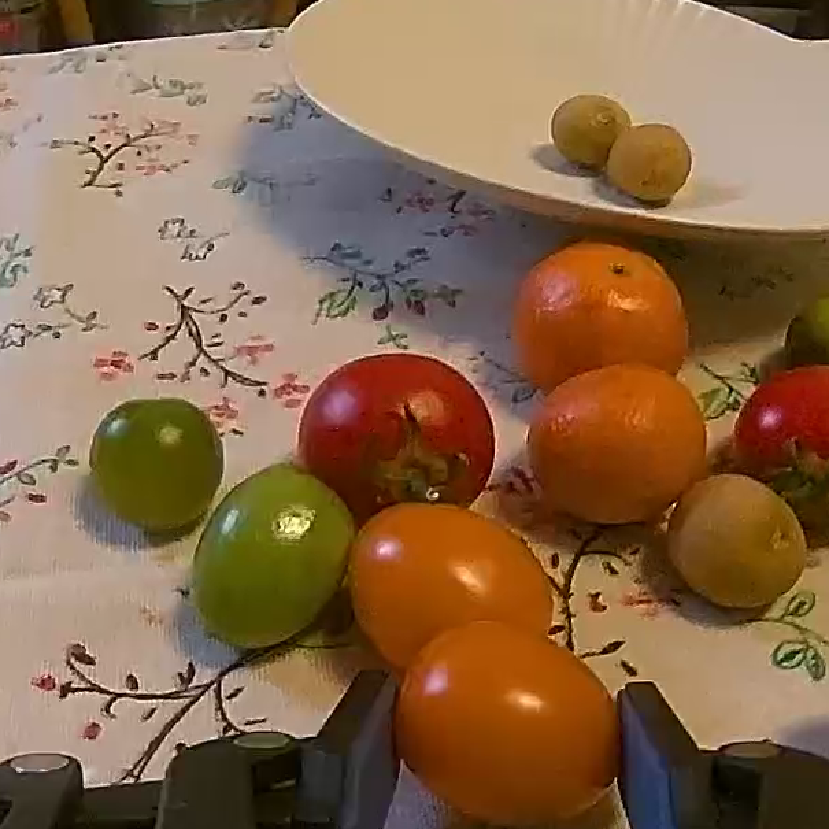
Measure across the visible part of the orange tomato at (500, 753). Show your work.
Actual size ≈ 2.8 cm
Edge pixels: (479, 820), (538, 636)
Size in the image = √((538 - 479)² + (820 - 636)²) = 193 px
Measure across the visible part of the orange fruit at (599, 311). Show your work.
Actual size ≈ 4.0 cm
Edge pixels: (513, 322), (681, 301)
Size in the image = √((681 - 513)² + (322 - 301)²) = 169 px
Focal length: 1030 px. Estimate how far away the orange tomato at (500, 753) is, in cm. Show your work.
Depth = focal length · actual size / size in the image = 1030 · 2.8 / 193 = 14.9 cm
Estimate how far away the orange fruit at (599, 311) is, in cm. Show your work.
Depth = focal length · actual size / size in the image = 1030 · 4.0 / 169 = 24.4 cm
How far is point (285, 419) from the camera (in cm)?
23.5
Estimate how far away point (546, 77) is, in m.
0.37
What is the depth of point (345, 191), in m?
0.30
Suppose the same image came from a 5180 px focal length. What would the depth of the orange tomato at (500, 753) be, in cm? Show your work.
Depth = focal length · actual size / size in the image = 5180 · 2.8 / 193 = 75.2 cm
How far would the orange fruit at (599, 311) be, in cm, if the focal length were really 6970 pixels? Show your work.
Depth = focal length · actual size / size in the image = 6970 · 4.0 / 169 = 165.0 cm
